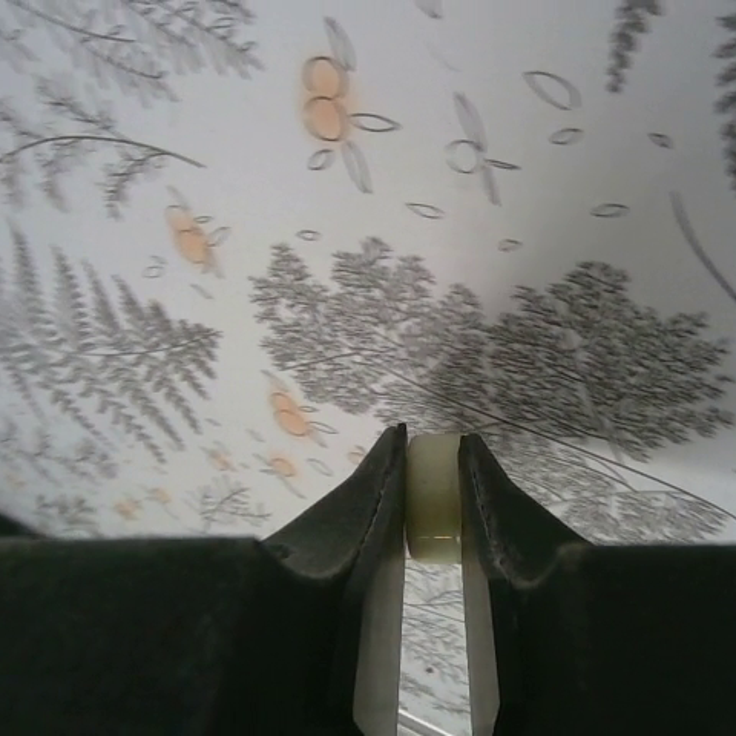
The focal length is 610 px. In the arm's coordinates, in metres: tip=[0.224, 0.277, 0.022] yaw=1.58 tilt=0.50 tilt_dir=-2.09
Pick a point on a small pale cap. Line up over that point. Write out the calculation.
Small pale cap: at (434, 499)
Where the gripper would land: (452, 417)
Error right in the picture ≈ 0.009 m (measured in the arm's xy plane; from this camera angle, the point appears left of the landing spot)
Error up in the picture ≈ 0.002 m
Picture right, in the arm's axes = (cos(yaw), sin(yaw)) = (cos(1.58), sin(1.58)) = (-0.009, 1.000)
Picture up, in the arm's axes = (-sin(yaw), cos(yaw)) = (-1.000, -0.009)
Move = error right * picture right + error up * picture up = 0.009 * (-0.009, 1.000) + 0.002 * (-1.000, -0.009) = (-0.002, 0.009) m
Target = tip + move = (0.224, 0.277) + (-0.002, 0.009) = (0.222, 0.286) m
Distance to move = sqrt((-0.002)^2 + 0.009^2) = 0.009 m
Lined up already (within 0.02 m)? 0.009 < 0.02, so yes
